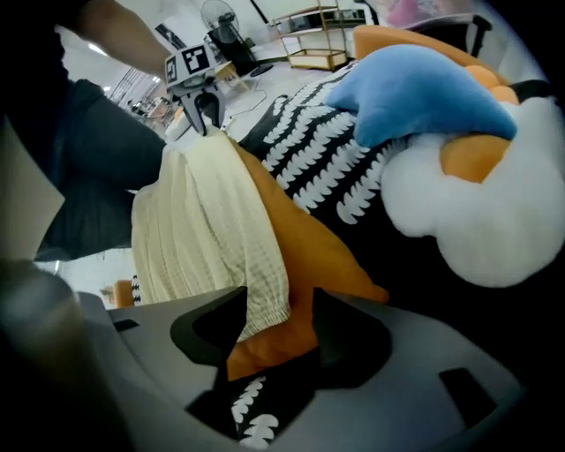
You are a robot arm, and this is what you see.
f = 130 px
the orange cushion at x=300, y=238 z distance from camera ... 14.3 cm
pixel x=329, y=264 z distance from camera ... 13.6 cm
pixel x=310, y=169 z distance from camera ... 23.9 cm
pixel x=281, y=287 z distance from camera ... 11.8 cm
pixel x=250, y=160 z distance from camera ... 21.2 cm
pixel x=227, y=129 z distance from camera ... 107.5 cm
